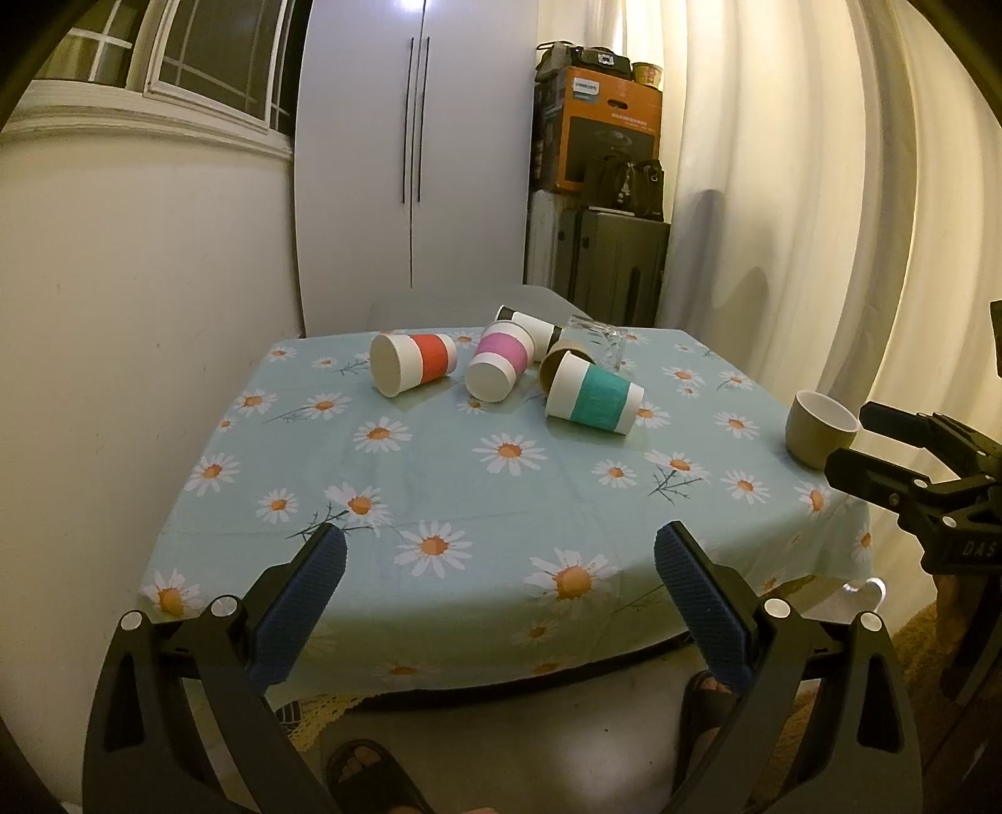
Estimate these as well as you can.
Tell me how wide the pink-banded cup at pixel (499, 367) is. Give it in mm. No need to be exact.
58
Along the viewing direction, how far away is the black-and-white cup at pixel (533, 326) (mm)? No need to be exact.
516
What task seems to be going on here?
Picking up or sorting cups
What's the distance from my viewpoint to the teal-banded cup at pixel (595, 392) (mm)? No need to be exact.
378
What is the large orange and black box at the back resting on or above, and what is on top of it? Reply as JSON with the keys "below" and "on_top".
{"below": "dark suitcase", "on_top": "black bag and a small tub"}
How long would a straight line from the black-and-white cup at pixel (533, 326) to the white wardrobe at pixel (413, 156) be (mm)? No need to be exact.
1278
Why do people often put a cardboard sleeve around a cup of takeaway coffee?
It protects their hands from the heat of the drink.
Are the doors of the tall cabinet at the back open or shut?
The tall cabinet's doors are shut.
